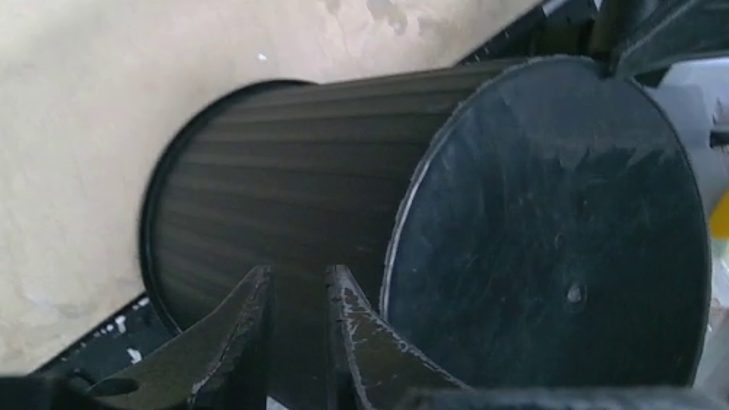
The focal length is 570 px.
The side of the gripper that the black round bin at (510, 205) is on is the right.
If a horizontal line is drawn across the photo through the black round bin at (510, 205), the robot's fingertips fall below it.
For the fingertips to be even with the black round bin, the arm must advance 48 mm.
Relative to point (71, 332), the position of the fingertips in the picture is higher.
